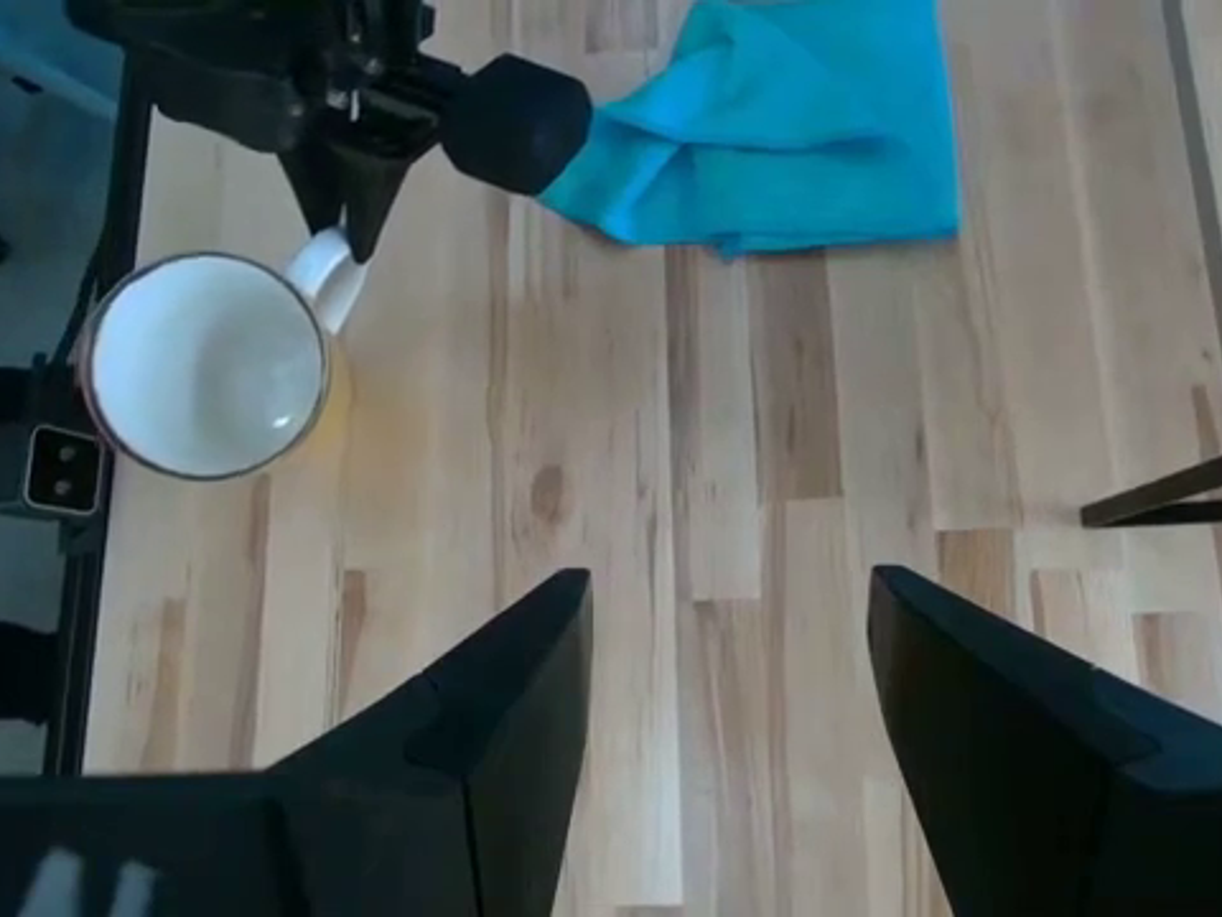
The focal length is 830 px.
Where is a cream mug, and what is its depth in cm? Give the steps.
Position in the image: (202, 368)
Edges: (82, 387), (333, 344)
Size in the image = √((333 - 82)² + (387 - 344)²) = 255 px
Actual size ≈ 10.2 cm
Distance from the camera = focal length × actual size / size in the image = 830 × 10.2 / 255 = 33.2 cm
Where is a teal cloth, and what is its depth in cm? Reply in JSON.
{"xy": [775, 151], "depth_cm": 44.5}
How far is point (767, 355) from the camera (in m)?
0.440
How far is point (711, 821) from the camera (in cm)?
40.3
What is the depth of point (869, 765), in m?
0.400
